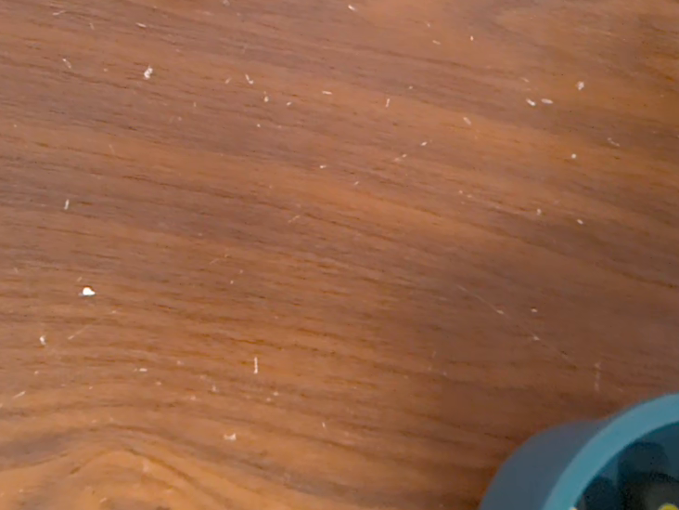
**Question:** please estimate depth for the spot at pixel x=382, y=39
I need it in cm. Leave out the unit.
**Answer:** 22.2

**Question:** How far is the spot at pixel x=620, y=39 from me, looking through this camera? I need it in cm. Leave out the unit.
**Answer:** 23.7

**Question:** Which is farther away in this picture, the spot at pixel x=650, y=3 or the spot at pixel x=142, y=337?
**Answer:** spot at pixel x=650, y=3

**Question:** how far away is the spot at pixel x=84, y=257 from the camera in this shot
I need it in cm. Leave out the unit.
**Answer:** 19.6

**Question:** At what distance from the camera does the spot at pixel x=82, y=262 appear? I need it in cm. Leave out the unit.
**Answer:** 19.6

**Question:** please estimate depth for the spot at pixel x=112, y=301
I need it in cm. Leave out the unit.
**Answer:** 19.5

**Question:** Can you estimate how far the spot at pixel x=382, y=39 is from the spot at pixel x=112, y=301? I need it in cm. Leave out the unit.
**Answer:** 12.5

